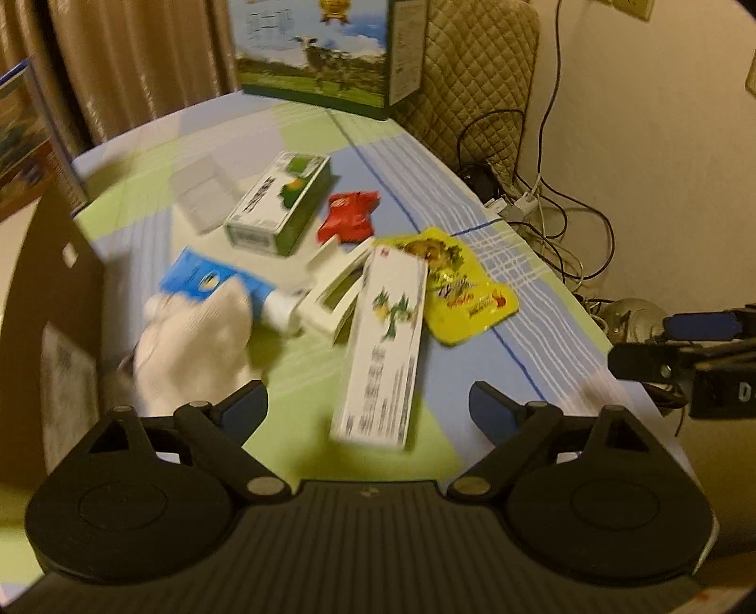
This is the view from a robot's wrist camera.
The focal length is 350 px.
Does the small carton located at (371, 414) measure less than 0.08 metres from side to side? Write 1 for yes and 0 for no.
1
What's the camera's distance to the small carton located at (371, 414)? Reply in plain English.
The estimated depth of the small carton located at (371, 414) from the camera is 0.185 metres.
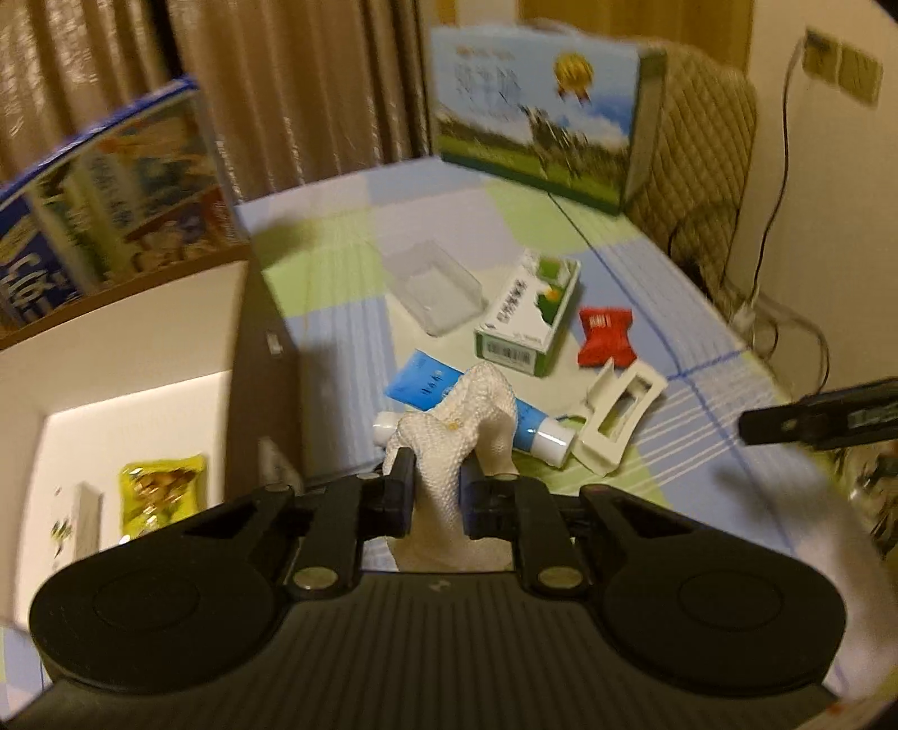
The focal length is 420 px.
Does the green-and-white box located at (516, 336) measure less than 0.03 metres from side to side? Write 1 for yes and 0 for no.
0
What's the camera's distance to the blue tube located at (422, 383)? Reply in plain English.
The estimated depth of the blue tube located at (422, 383) from the camera is 0.310 metres.
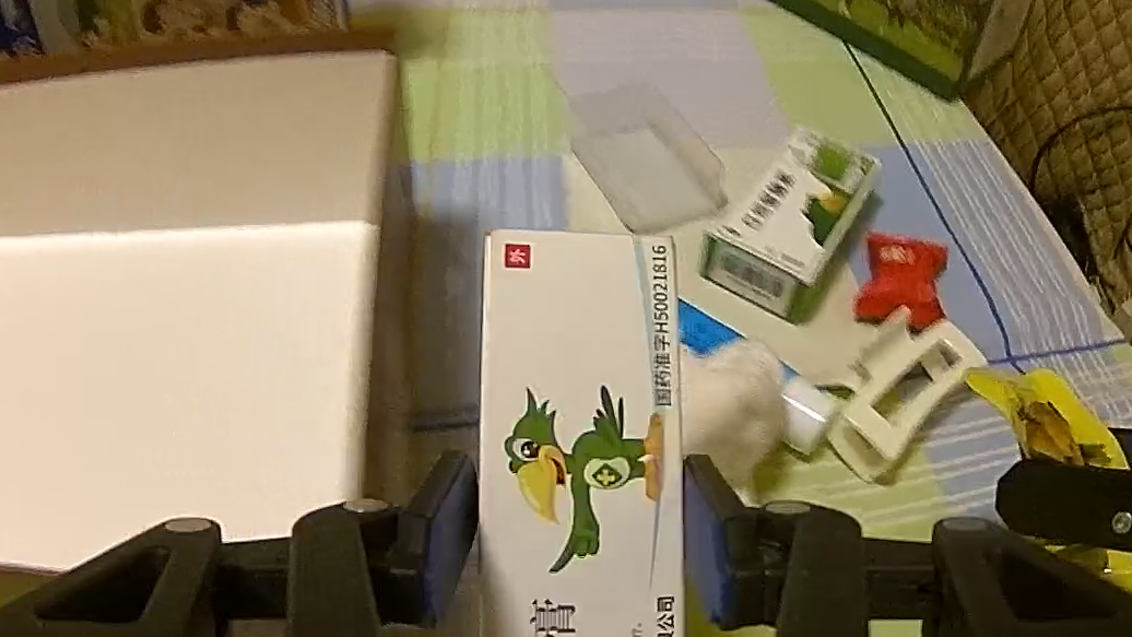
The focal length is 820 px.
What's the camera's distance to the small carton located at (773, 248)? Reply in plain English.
The estimated depth of the small carton located at (773, 248) from the camera is 0.380 metres.
